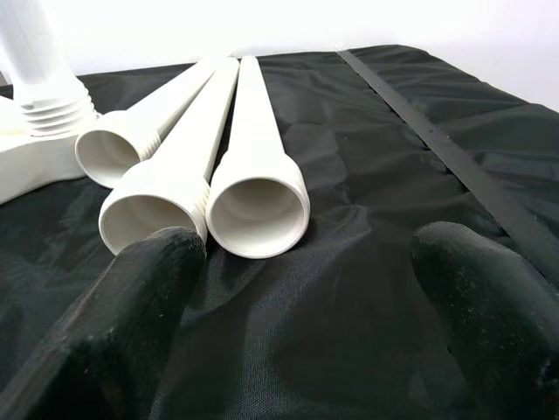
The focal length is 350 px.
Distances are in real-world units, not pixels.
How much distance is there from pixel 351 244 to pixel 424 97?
25.6cm

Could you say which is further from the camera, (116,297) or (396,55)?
(396,55)

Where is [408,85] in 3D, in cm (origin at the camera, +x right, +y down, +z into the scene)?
(15.4, -14.3, 41.5)

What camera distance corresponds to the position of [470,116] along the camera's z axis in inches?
13.10

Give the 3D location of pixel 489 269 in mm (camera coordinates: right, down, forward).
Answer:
(42, 13, 70)

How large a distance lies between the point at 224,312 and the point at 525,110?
0.327 m

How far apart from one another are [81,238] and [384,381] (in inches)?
7.45

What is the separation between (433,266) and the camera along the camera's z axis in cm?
8.9

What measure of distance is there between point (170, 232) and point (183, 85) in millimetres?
299

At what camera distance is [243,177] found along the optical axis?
16.6 centimetres

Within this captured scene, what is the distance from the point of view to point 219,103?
30.5cm

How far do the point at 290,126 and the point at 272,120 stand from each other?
3.12 inches

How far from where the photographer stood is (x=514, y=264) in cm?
6.9

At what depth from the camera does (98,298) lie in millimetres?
63

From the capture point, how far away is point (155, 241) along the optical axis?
0.081 meters

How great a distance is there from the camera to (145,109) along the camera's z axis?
0.891 feet

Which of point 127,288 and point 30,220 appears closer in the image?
point 127,288

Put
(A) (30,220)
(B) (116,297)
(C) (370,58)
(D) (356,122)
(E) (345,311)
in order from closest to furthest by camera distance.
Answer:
(B) (116,297) → (E) (345,311) → (A) (30,220) → (D) (356,122) → (C) (370,58)

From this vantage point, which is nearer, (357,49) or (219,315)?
(219,315)

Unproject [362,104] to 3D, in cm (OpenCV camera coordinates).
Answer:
(9.1, -10.8, 37.6)

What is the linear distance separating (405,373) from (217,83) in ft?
1.058

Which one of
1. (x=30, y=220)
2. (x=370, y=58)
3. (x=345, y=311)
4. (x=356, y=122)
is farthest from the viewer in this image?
(x=370, y=58)

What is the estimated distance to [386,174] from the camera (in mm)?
260
